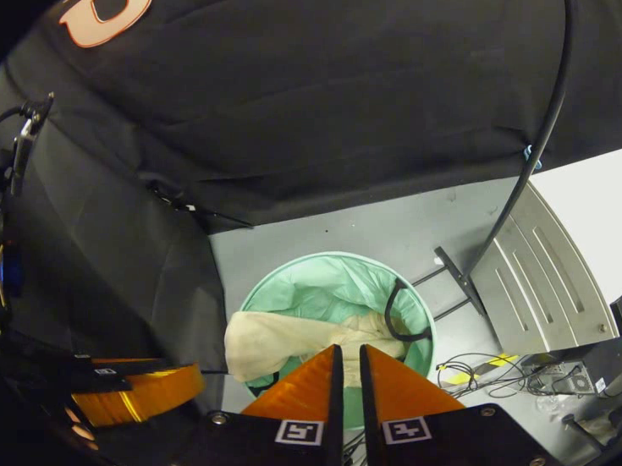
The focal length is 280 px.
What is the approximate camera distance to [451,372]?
68.6cm

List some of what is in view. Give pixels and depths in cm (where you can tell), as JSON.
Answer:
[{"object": "clothes", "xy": [274, 338]}, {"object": "hamper", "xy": [325, 260], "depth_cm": 58.3}]

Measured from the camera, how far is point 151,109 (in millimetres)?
645

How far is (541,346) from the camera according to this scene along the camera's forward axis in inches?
16.51

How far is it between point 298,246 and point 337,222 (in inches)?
8.12

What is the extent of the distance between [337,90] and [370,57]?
0.15 metres

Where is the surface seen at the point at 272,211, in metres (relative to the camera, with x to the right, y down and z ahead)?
(-0.164, -0.106, 1.147)

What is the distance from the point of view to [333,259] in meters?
0.58

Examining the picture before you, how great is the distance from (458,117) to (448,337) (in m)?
0.88

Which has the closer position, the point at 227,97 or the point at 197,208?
the point at 227,97

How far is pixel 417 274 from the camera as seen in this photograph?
93.8cm

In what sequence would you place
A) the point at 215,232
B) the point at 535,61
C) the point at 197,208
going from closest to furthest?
the point at 535,61, the point at 197,208, the point at 215,232

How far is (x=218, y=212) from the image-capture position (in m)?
1.12

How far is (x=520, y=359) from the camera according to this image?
61.1 centimetres

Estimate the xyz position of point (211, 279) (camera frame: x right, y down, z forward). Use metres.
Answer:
(-0.431, 0.225, 1.089)

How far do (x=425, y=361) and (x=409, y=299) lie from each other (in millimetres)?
139

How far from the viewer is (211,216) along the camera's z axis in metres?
1.14

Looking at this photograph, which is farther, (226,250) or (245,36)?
(226,250)
